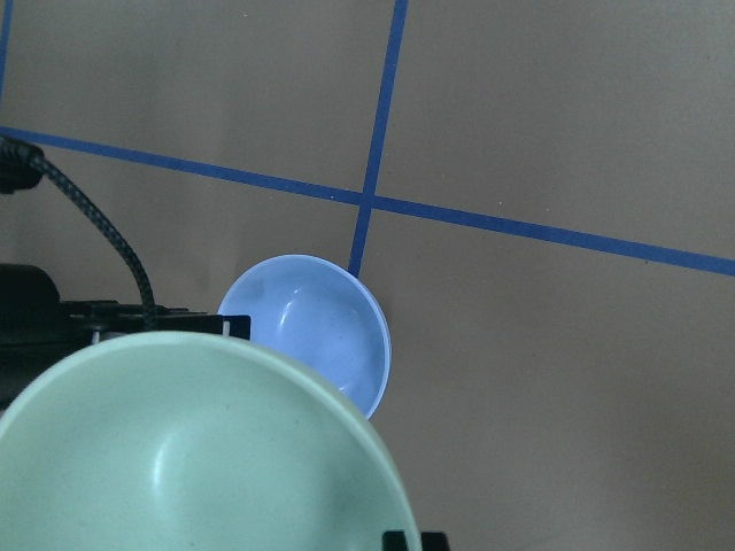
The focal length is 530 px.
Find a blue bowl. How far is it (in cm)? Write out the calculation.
Position in the image: (315, 315)
Endpoints: (246, 271), (388, 365)
Apparent span = √((388 − 246)² + (365 − 271)²) = 170 px
True span ≈ 12.1 cm
Distance = focal length × true span / apparent span = 530 × 12.1 / 170 = 37.7 cm
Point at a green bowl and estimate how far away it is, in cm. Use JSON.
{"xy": [162, 441], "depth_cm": 18.9}
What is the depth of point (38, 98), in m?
0.506
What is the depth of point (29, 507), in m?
0.169
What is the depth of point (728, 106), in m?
0.333
